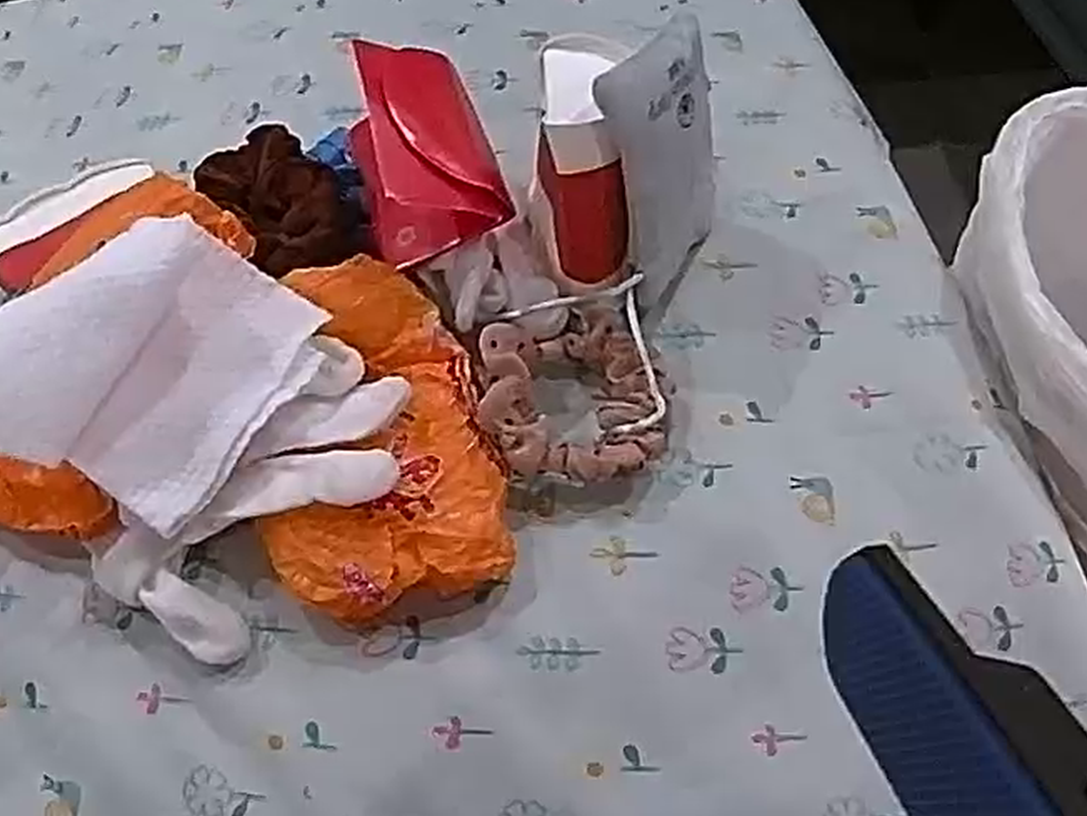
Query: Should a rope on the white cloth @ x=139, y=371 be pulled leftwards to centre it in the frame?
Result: no
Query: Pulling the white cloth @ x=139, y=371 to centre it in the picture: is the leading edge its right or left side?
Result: right
